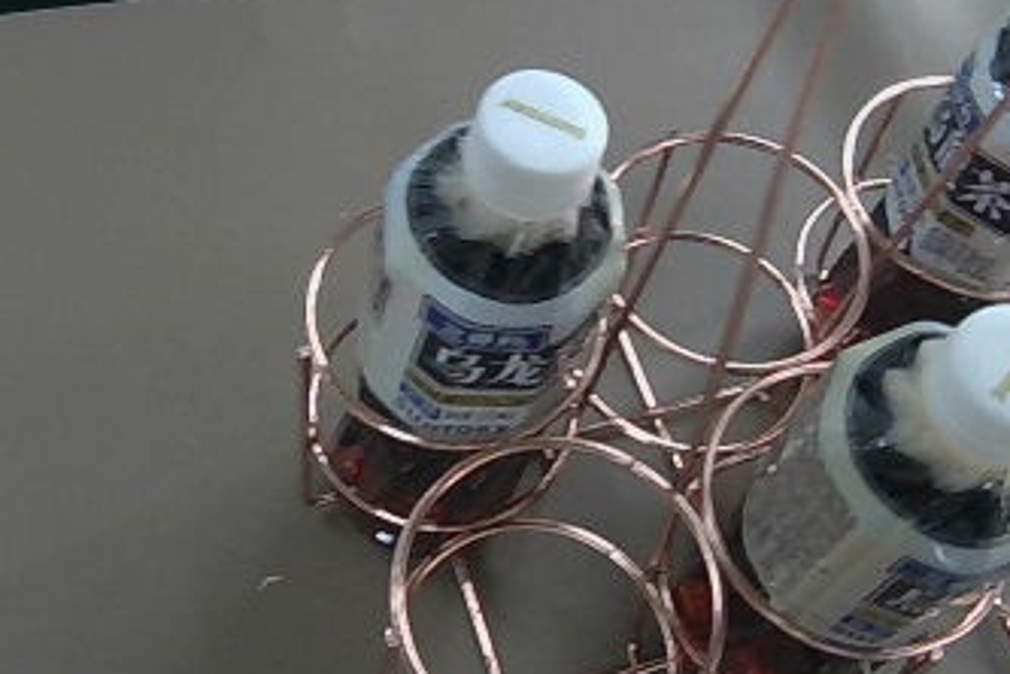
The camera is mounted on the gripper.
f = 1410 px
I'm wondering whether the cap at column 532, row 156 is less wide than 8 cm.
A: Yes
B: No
A
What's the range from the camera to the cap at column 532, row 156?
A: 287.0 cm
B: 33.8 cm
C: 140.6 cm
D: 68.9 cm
B
